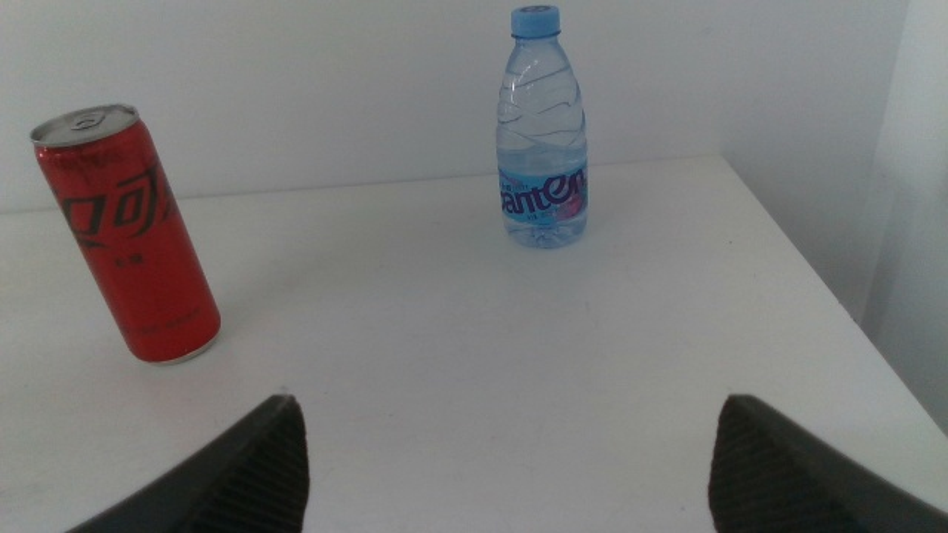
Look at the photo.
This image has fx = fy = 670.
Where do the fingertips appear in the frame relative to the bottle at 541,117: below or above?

below

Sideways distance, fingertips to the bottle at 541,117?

0.037 m to the right

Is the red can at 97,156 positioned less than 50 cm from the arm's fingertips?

yes

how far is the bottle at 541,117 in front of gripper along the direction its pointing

0.352 m

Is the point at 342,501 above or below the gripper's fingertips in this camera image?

below

